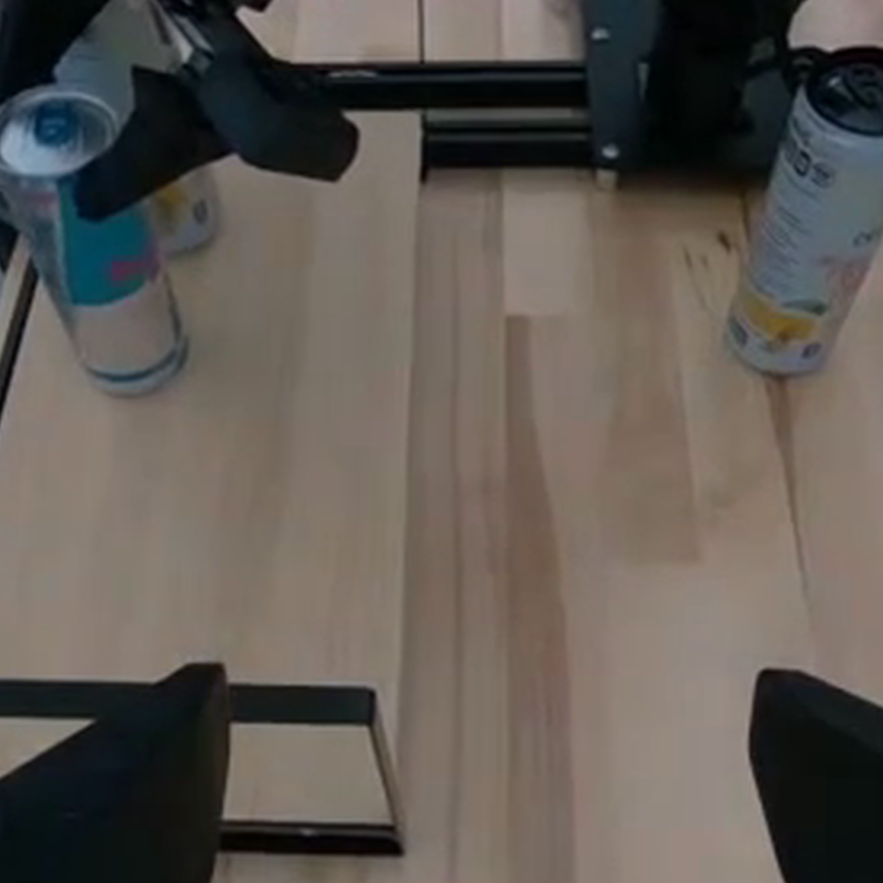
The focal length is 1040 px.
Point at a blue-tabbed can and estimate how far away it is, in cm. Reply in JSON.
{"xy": [52, 132], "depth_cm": 39.3}
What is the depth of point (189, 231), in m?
0.523
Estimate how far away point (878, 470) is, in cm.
51.6
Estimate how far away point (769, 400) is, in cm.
53.9
